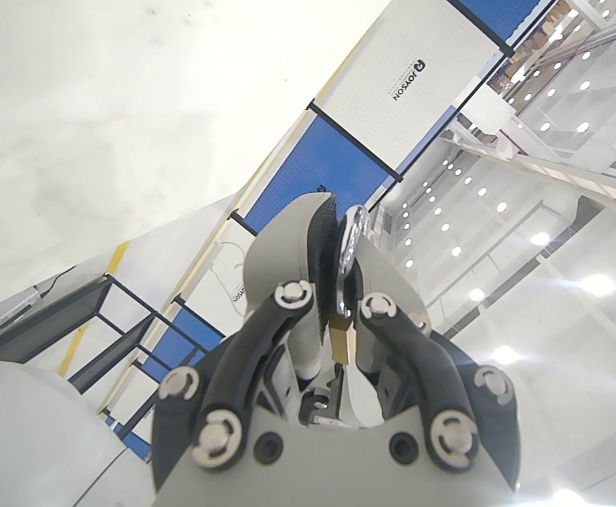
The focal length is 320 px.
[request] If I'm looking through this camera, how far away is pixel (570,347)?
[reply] From where the picture was taken, pixel (570,347) is about 6205 mm away.
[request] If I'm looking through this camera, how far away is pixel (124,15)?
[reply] From where the picture was taken, pixel (124,15) is about 161 mm away.
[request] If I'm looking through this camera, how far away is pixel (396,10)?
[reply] From where the picture was taken, pixel (396,10) is about 2377 mm away.
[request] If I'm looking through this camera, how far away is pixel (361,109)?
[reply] From where the picture was taken, pixel (361,109) is about 2799 mm away.
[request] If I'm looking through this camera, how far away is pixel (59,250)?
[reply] From where the picture was taken, pixel (59,250) is about 306 mm away.
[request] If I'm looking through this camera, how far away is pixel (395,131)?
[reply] From where the picture was taken, pixel (395,131) is about 2777 mm away.
